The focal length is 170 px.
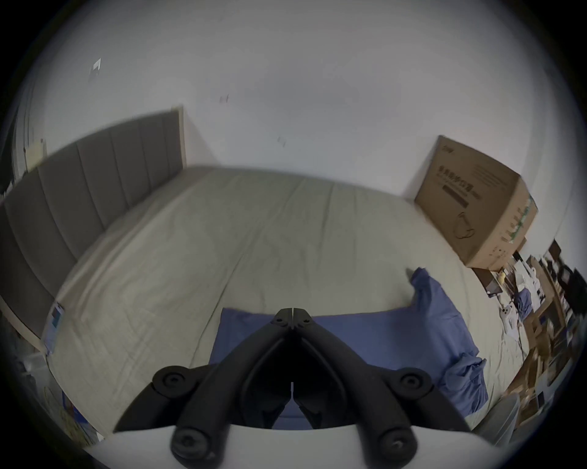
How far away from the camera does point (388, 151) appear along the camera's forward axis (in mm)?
820

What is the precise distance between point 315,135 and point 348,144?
0.183 metres

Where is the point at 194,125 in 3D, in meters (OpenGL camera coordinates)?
(-0.561, 0.621, -0.752)

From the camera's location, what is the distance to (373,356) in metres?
0.257

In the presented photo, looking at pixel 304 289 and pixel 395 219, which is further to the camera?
pixel 395 219

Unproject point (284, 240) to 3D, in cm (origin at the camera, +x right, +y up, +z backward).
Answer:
(-2.6, -1.3, -47.8)

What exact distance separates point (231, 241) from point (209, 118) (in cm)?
77.3

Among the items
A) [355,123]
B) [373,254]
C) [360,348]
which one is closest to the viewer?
[360,348]

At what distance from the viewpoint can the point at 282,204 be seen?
629mm

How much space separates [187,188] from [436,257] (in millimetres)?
1071

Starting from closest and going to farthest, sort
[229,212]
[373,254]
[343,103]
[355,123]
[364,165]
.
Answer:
1. [373,254]
2. [229,212]
3. [343,103]
4. [355,123]
5. [364,165]

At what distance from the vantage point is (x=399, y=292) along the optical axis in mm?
387

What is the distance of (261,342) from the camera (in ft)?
0.231

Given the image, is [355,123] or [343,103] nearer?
[343,103]

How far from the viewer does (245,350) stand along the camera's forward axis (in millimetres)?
63

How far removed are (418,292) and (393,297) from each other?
0.097 m

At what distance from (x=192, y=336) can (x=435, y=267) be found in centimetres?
73.4

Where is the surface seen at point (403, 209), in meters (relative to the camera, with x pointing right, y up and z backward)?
(0.590, 0.139, -0.814)

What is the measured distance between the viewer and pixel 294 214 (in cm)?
58.8

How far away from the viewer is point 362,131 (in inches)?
30.14

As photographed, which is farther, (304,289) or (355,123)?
(355,123)

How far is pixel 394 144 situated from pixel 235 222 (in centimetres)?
92.4

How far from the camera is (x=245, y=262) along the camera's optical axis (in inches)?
15.56
